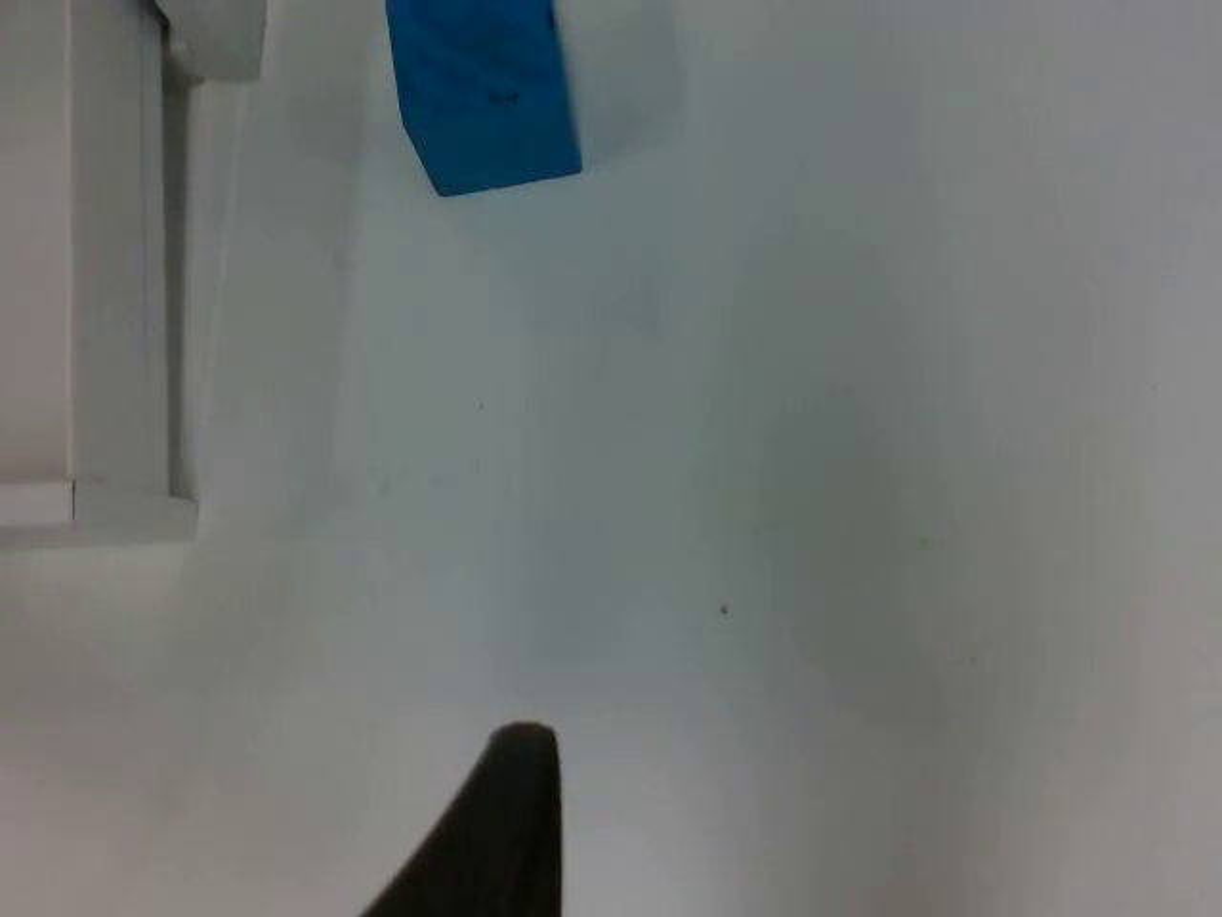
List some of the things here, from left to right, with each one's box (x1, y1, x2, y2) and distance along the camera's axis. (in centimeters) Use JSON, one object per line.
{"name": "white box", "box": [0, 0, 195, 546], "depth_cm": 32.5}
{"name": "blue block", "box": [388, 0, 582, 197], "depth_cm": 34.4}

